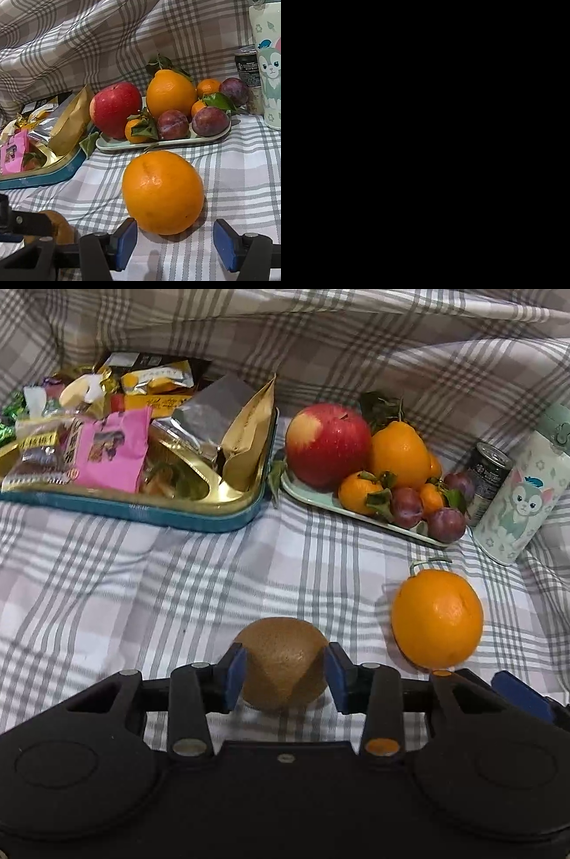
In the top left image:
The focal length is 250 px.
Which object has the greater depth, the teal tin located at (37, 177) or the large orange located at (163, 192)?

teal tin

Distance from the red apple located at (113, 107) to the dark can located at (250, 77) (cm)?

18.6

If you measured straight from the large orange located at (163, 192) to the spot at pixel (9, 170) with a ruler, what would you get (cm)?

30.1

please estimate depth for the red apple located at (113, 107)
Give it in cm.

32.7

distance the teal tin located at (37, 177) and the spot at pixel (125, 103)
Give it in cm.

16.2

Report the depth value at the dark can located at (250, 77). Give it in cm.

30.4

